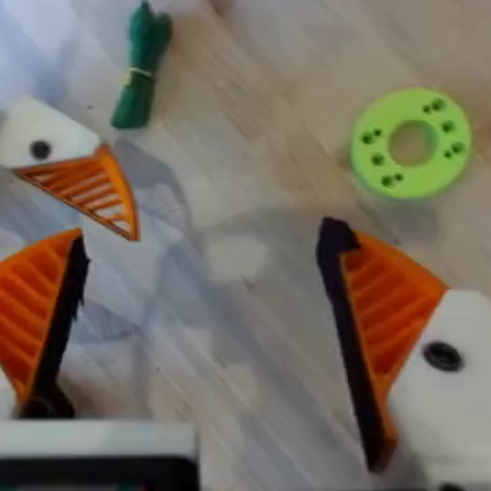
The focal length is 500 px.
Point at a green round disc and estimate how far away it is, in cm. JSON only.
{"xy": [424, 107], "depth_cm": 39.3}
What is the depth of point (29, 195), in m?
0.455
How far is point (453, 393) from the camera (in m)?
0.113
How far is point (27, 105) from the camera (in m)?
0.268
